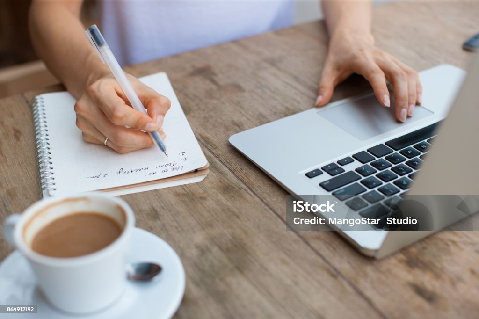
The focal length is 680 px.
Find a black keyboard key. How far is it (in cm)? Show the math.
Pixel: (412, 137)
Endpoints: (389, 146), (439, 122)
Apparent span = √((439 − 389)² + (146 − 122)²) = 55 px
Physical span ≈ 5.2 cm
Distance = focal length × physical span / apparent span = 680 × 5.2 / 55 = 64.3 cm
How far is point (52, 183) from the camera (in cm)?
59.1
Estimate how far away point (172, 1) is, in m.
0.95
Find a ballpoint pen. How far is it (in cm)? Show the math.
Pixel: (120, 77)
Endpoints: (90, 27), (167, 156)
Apparent span = √((167 − 90)² + (156 − 27)²) = 150 px
Physical span ≈ 13.9 cm
Distance = focal length × physical span / apparent span = 680 × 13.9 / 150 = 63.0 cm
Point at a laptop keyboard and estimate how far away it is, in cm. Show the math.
Pixel: (377, 173)
Endpoints: (335, 196), (439, 122)
Apparent span = √((439 − 335)² + (196 − 122)²) = 128 px
Physical span ≈ 11.0 cm
Distance = focal length × physical span / apparent span = 680 × 11.0 / 128 = 58.4 cm
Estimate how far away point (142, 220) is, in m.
0.56
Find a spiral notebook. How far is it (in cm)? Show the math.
Pixel: (105, 162)
Endpoints: (37, 147), (205, 157)
Apparent span = √((205 − 37)² + (157 − 147)²) = 168 px
Physical span ≈ 15.5 cm
Distance = focal length × physical span / apparent span = 680 × 15.5 / 168 = 62.7 cm
